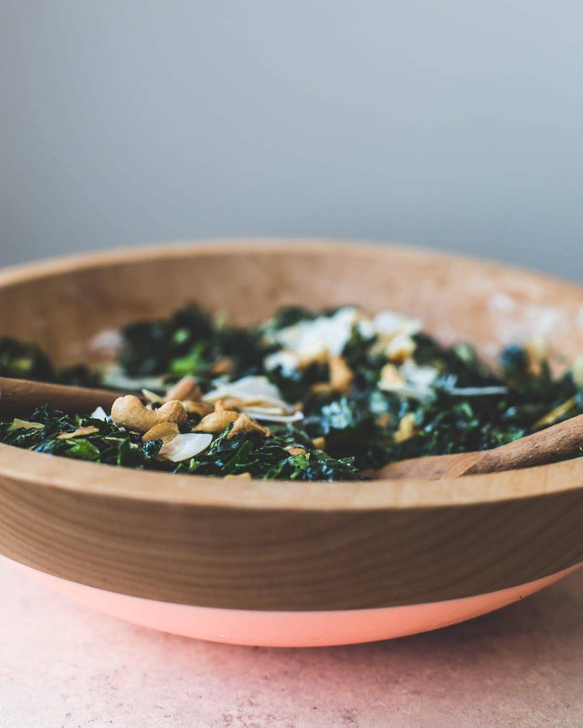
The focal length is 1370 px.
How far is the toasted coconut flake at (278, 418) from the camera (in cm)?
57.9
